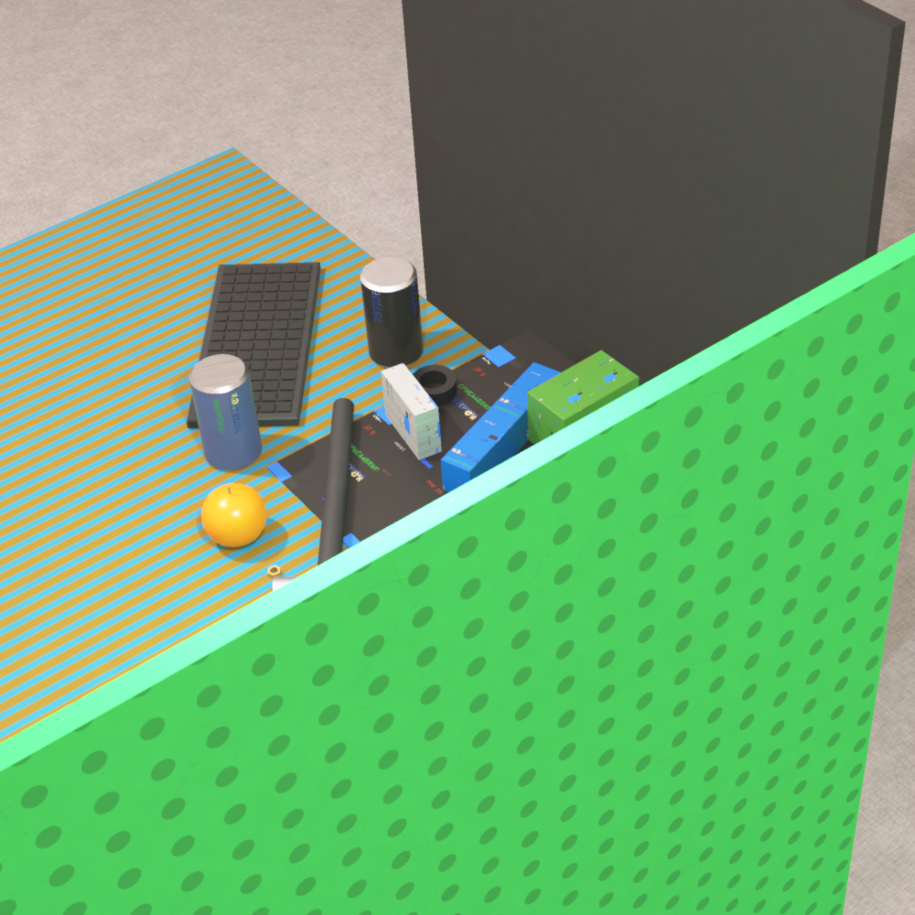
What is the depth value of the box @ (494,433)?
2.03 meters
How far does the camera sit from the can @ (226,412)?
2.01 meters
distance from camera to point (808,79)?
1.99 meters
